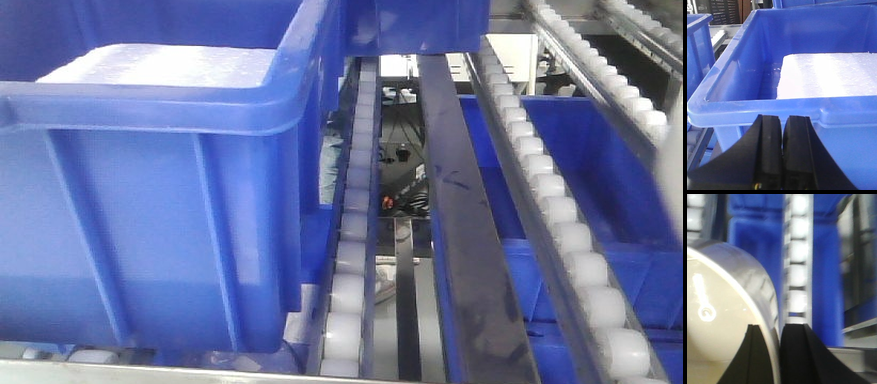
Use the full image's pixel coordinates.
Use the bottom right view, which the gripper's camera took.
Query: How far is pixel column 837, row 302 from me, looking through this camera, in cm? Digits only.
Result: 66.4
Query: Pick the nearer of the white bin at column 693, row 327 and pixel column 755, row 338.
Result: pixel column 755, row 338
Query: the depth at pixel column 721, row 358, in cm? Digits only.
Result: 17.4
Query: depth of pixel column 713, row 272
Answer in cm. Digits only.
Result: 15.7
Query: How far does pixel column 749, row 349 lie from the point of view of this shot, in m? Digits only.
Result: 0.090
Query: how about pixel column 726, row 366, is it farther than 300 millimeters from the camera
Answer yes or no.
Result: No
